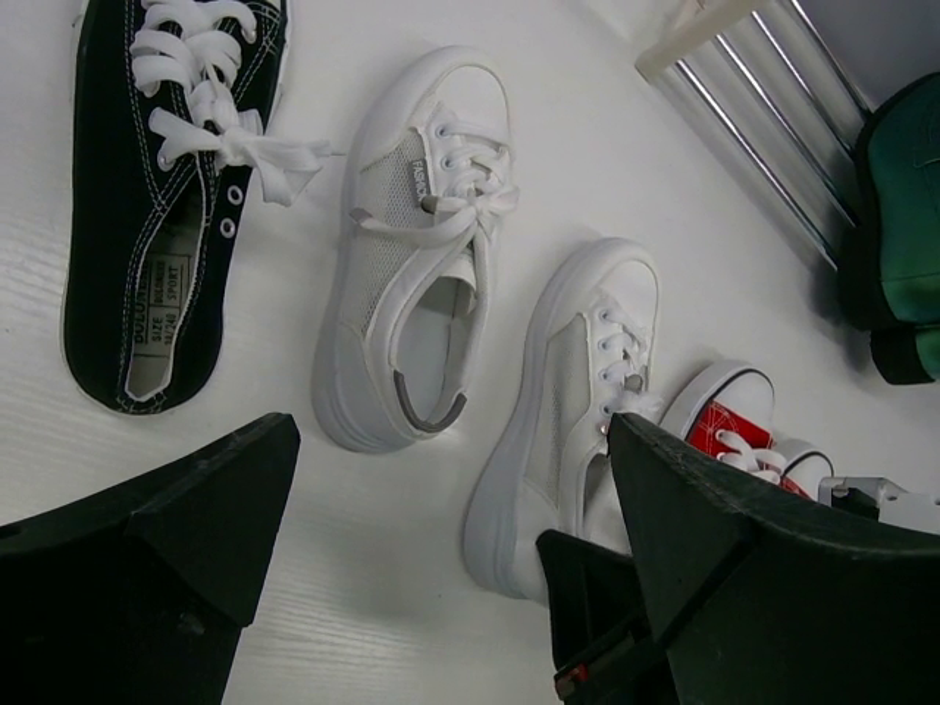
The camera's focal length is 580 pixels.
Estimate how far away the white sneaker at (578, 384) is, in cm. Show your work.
True size ≈ 23.4 cm
Edges: (532, 598), (610, 239)
Size in the image = √((610 - 532)² + (598 - 239)²) = 367 px
Depth = focal length · true size / size in the image = 580 · 23.4 / 367 = 37.0 cm
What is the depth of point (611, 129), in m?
0.433
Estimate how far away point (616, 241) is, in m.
0.391
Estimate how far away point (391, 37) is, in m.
0.348
